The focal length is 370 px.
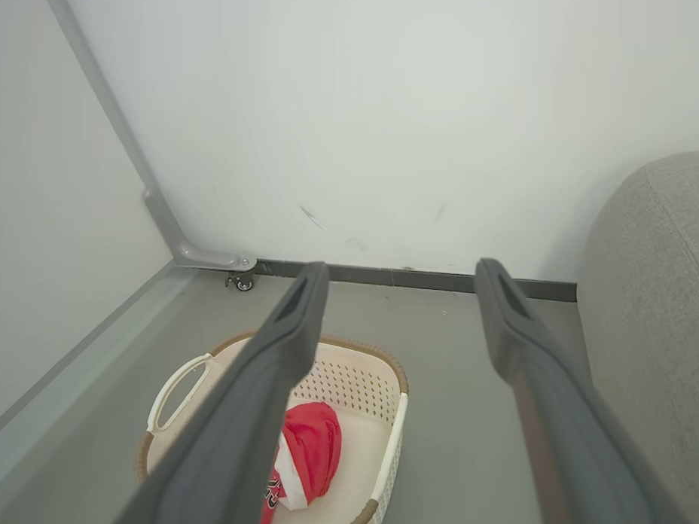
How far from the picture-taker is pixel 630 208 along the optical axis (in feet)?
1.22

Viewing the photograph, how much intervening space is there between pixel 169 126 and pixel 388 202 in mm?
435

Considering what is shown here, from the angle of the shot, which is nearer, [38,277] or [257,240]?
[38,277]

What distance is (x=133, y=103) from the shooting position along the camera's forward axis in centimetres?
71.0

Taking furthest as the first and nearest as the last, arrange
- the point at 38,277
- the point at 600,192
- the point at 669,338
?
the point at 38,277 > the point at 600,192 > the point at 669,338

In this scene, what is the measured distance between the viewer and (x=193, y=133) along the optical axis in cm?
71.1

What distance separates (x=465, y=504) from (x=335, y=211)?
510 millimetres

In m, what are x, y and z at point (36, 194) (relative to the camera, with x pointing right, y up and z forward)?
(-0.498, 0.108, 0.622)

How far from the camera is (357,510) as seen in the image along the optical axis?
18.33 inches

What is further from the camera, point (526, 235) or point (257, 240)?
point (257, 240)

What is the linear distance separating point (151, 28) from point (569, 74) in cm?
62.5

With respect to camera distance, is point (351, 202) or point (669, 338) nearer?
point (669, 338)

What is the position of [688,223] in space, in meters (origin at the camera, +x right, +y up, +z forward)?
(0.294, 0.033, 0.292)

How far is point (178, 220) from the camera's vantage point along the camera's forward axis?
2.874ft

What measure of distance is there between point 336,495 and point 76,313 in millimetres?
549

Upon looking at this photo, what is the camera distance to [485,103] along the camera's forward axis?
0.49 m

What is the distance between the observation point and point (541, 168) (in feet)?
1.71

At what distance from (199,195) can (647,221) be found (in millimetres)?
773

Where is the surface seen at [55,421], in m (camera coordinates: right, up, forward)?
(-0.511, -0.278, 0.677)

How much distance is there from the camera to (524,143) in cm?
50.8

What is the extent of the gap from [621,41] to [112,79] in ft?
2.63

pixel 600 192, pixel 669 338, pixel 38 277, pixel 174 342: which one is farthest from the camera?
pixel 174 342

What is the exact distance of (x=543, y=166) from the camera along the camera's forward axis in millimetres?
519
